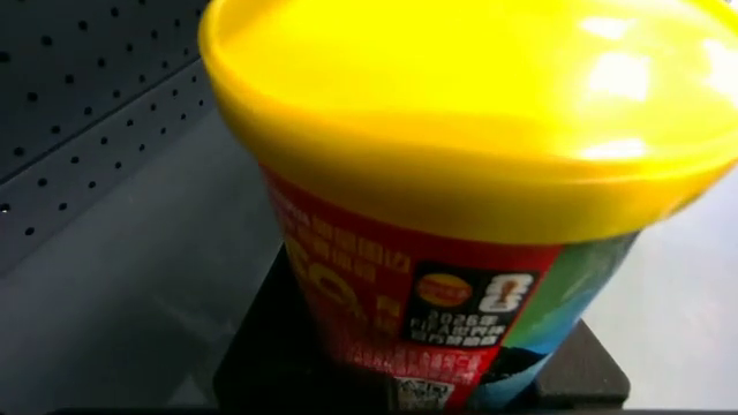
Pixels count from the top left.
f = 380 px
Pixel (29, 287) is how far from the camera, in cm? ~24.9 cm
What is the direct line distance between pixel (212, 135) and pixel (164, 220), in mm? ~107 mm
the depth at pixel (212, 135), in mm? ~361 mm
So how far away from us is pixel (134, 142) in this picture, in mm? ~317 mm
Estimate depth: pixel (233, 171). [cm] ~32.9 cm
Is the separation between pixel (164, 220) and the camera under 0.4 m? yes
